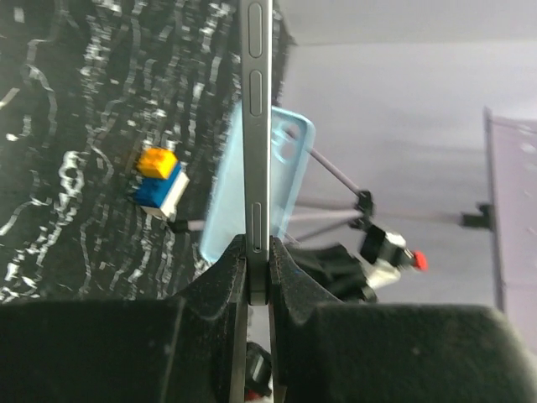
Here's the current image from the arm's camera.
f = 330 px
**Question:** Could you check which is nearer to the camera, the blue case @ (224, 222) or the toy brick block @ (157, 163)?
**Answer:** The blue case is closest.

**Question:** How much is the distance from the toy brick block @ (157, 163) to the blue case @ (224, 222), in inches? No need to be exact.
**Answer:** It's about 6 inches.

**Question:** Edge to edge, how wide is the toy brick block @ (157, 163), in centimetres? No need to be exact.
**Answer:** I'd say 4 centimetres.

